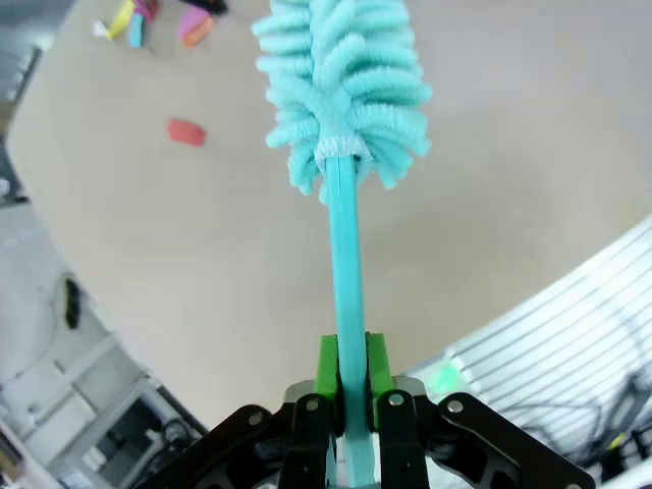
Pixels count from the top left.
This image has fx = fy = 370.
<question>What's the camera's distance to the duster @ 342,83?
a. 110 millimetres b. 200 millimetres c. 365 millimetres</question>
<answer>a. 110 millimetres</answer>
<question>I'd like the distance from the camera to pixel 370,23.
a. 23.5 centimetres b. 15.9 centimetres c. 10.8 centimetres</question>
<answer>c. 10.8 centimetres</answer>
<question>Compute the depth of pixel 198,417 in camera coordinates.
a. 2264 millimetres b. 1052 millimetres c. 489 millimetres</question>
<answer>c. 489 millimetres</answer>
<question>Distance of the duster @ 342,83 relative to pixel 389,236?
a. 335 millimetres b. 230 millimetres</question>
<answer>b. 230 millimetres</answer>
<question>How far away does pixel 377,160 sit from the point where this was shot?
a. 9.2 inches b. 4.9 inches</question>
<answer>b. 4.9 inches</answer>
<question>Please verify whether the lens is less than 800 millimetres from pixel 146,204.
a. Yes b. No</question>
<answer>a. Yes</answer>
